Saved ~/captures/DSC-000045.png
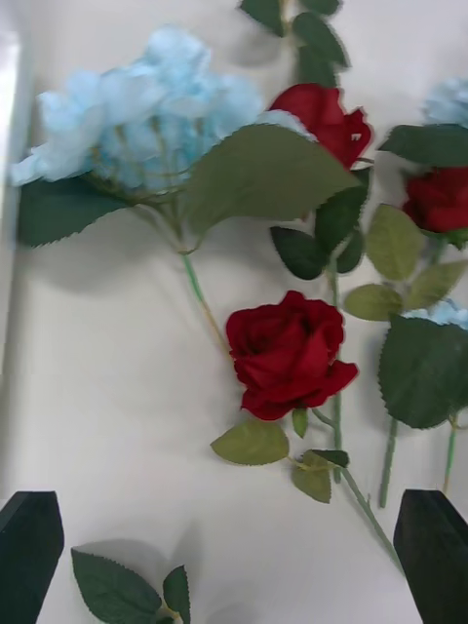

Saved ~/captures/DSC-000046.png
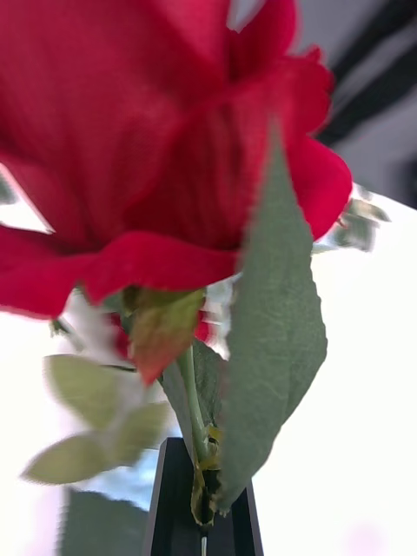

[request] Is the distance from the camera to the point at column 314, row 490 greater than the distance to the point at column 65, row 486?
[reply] yes
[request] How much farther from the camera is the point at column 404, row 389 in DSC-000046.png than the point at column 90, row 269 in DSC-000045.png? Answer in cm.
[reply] 20.3 cm
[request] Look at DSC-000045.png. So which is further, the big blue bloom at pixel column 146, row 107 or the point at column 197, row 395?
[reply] the point at column 197, row 395
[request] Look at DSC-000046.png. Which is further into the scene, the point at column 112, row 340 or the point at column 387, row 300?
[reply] the point at column 387, row 300
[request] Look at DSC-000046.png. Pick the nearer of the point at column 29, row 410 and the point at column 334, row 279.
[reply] the point at column 29, row 410
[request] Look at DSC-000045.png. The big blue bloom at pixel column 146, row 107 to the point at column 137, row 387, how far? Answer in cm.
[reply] roughly 18.2 cm
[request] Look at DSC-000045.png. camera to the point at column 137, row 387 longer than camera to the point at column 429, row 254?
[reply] no
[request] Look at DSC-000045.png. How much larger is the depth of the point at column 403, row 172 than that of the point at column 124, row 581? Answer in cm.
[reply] roughly 7.3 cm
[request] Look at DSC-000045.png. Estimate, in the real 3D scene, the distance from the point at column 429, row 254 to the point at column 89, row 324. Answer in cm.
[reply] roughly 30.5 cm
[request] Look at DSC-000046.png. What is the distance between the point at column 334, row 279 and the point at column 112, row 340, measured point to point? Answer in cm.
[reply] roughly 29.1 cm
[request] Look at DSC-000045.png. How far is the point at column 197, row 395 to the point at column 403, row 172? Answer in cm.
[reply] roughly 26.8 cm
